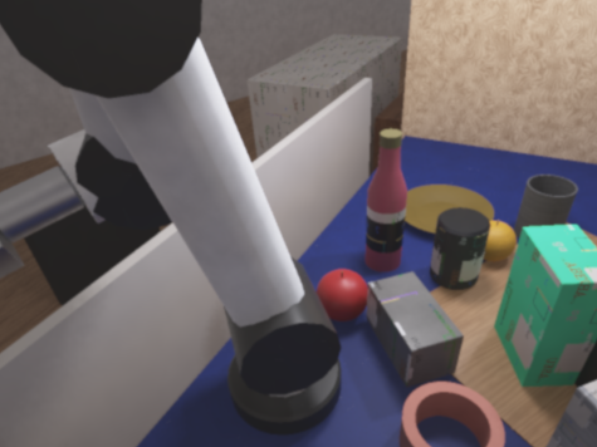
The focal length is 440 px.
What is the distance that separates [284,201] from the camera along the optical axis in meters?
0.905

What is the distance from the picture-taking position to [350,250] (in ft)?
2.584

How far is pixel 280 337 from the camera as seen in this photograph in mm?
425

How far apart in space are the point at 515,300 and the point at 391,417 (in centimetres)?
21.1

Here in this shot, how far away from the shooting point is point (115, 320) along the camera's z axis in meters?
0.574

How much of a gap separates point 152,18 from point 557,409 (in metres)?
0.570

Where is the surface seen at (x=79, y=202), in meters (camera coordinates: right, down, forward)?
(-0.205, -0.019, 0.413)

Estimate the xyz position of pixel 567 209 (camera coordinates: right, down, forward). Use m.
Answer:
(0.435, -0.022, 0.722)

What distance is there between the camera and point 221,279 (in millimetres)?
399

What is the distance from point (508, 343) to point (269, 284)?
355mm

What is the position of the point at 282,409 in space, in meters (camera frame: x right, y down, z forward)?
(-0.019, 0.214, 0.495)

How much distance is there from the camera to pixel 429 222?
83.5 cm

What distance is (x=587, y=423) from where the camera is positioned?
30.9 centimetres

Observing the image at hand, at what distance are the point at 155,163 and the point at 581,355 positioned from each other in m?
0.503

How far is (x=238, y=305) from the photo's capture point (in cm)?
42.0

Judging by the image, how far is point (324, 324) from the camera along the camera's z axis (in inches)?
17.23
